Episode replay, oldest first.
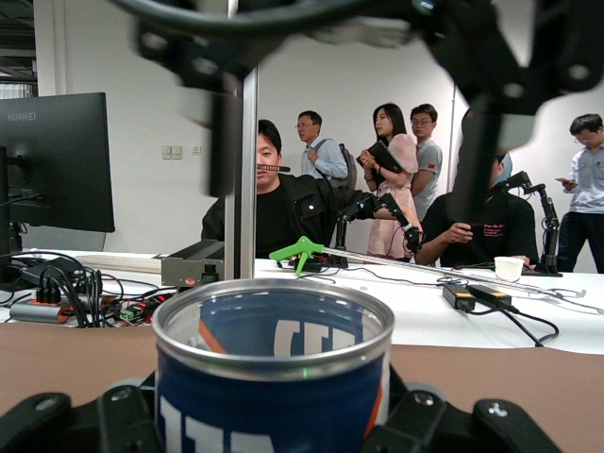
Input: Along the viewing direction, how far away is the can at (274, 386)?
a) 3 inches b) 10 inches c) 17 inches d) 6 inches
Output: a
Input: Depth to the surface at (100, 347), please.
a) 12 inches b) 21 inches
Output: b
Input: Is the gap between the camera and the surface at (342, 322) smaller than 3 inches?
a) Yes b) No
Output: b
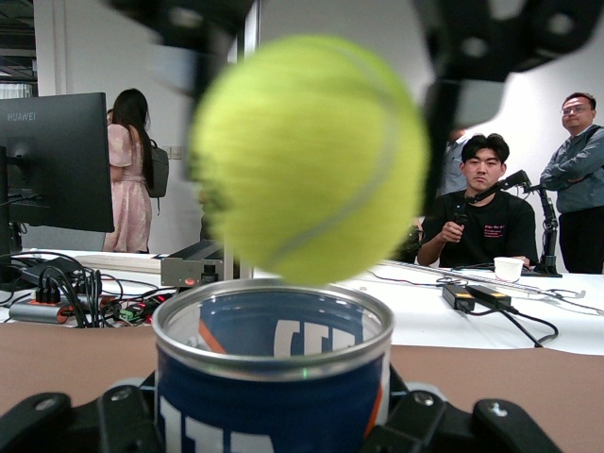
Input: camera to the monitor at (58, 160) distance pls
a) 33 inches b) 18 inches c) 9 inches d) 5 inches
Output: a
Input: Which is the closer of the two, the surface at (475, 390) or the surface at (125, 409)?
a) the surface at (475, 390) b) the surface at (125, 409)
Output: b
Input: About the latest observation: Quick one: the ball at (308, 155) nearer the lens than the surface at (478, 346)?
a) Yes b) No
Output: a
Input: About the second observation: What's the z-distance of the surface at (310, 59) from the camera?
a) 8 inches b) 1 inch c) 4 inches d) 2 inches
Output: c
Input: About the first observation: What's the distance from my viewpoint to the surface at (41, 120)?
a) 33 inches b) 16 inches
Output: a
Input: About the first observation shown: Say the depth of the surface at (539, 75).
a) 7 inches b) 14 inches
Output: a
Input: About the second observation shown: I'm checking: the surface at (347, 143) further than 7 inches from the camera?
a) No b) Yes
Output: a
